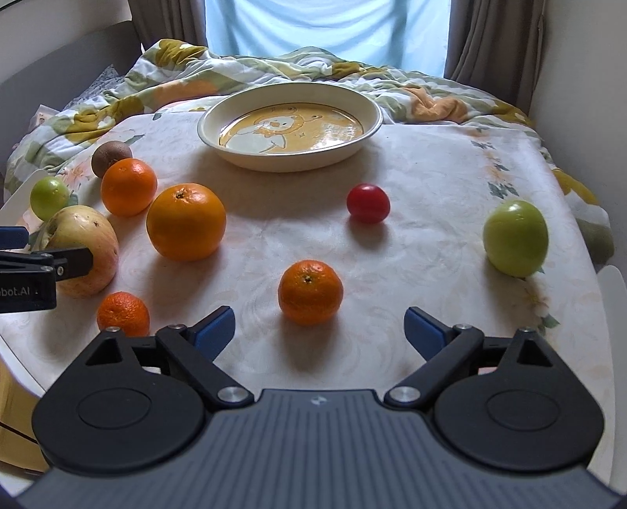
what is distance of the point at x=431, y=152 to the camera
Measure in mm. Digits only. 292
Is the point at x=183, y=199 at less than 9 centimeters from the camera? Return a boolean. False
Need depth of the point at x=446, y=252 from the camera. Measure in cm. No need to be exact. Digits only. 20
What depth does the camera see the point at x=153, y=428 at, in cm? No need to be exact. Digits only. 4
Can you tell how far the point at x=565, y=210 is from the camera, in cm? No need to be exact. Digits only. 22
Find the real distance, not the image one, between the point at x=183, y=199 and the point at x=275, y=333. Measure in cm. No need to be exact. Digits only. 10
